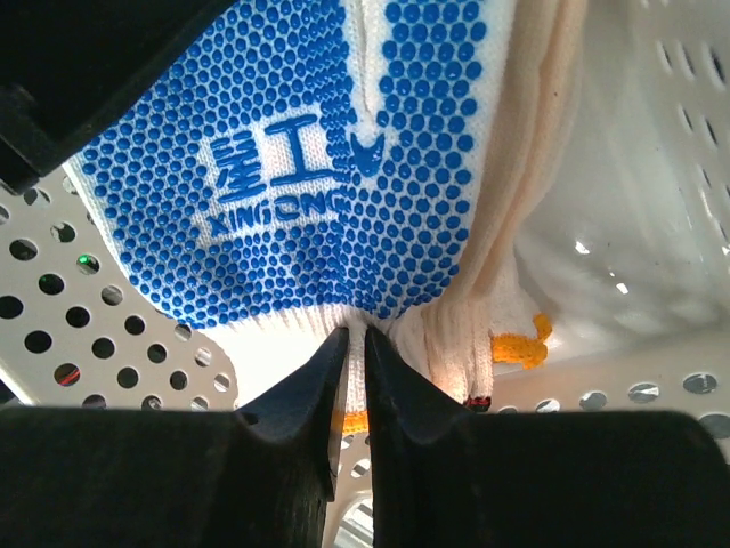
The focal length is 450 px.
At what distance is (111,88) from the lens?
0.08 meters

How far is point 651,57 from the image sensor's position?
114 mm

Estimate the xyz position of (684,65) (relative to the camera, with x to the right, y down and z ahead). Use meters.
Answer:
(0.082, -0.055, 0.113)

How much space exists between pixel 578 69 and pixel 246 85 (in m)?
0.09

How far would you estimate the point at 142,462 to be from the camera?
30mm

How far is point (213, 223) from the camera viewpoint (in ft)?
0.44

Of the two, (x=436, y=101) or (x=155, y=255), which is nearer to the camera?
(x=436, y=101)

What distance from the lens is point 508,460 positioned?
0.03 meters

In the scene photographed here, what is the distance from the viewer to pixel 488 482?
30mm

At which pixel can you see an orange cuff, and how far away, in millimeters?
(519,344), 150 millimeters

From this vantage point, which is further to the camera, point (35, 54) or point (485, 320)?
point (485, 320)

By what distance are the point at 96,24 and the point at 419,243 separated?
0.08 m

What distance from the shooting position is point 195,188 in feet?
0.43

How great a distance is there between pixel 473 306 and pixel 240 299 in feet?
0.24

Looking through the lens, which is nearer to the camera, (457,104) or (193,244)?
(457,104)

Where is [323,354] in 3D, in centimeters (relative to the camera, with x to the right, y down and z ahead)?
(-1.1, 1.9, 11.3)

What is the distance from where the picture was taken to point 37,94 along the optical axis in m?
0.07

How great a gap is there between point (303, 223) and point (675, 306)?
12.1 centimetres
